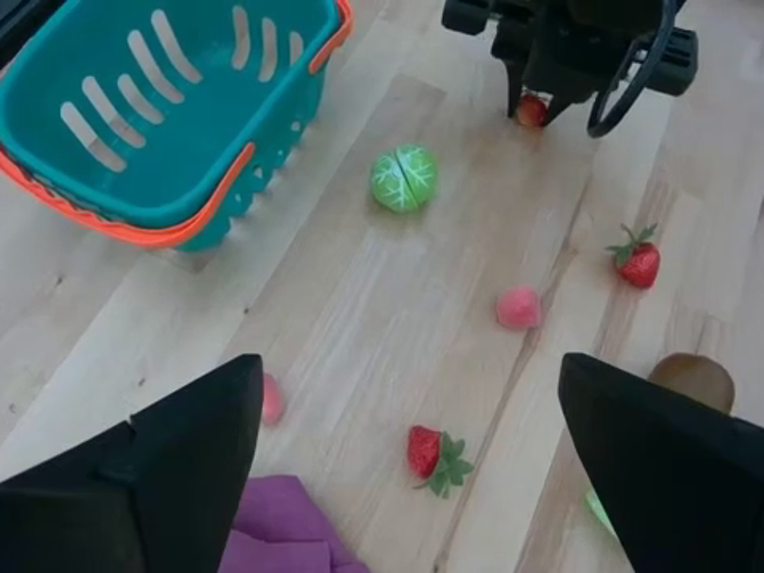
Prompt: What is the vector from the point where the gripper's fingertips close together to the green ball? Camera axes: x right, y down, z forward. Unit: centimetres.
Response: (1.4, -10.2, 26.6)

